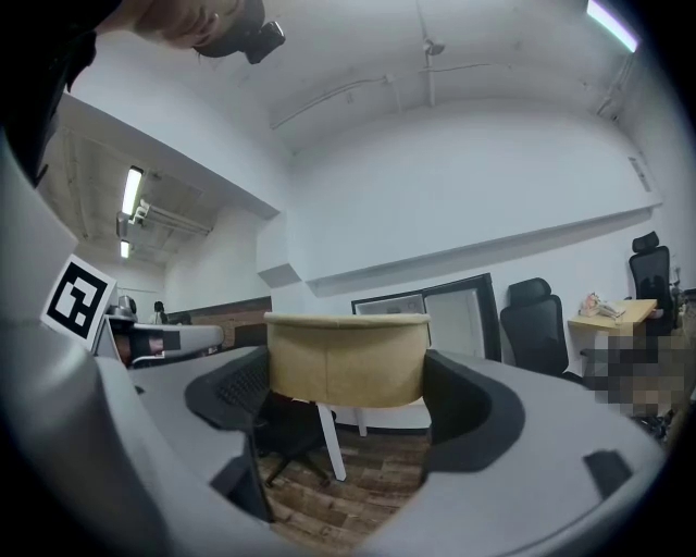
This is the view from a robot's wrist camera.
Query: how far away is the tan container near (346, 358) from the camera in this shot
Result: 6.7 centimetres
Query: In this picture, how far from the camera is the spot at (251, 355)?
Result: 6.6 centimetres
Query: Does the spot at (481, 152) fall at a range of less than 200 centimetres from the camera?
Result: Yes
Query: Calculate the distance from the spot at (251, 355) to the tan container near (346, 358).
Result: 4.5 centimetres
